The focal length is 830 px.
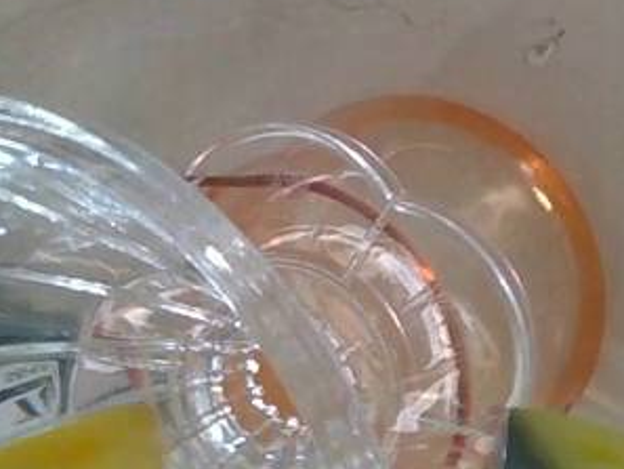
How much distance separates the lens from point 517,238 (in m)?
0.226

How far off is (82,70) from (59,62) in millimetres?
11

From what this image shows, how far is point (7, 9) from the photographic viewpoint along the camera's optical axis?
29.4 centimetres

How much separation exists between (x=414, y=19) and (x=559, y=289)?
8.4cm

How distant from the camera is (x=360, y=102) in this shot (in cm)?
24.0

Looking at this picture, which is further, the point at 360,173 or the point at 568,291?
the point at 360,173

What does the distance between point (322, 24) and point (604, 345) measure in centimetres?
11.9

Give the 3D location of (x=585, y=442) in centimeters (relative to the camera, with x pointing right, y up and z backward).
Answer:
(2.7, -2.0, -8.4)

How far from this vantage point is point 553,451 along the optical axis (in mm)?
80

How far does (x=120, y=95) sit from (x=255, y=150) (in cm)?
5.5

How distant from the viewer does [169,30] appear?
0.265 metres

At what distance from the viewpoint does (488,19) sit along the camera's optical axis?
0.220 m

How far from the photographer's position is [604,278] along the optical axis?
0.715 feet

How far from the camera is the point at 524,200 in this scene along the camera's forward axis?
22.3 centimetres

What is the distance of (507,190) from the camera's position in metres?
0.225

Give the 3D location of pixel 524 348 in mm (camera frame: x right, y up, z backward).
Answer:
(58, -31, -229)

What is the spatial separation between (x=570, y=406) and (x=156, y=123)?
0.154 metres

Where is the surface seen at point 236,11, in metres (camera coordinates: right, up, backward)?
(-0.024, 0.070, -0.253)

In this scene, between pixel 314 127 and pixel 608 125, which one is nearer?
pixel 608 125
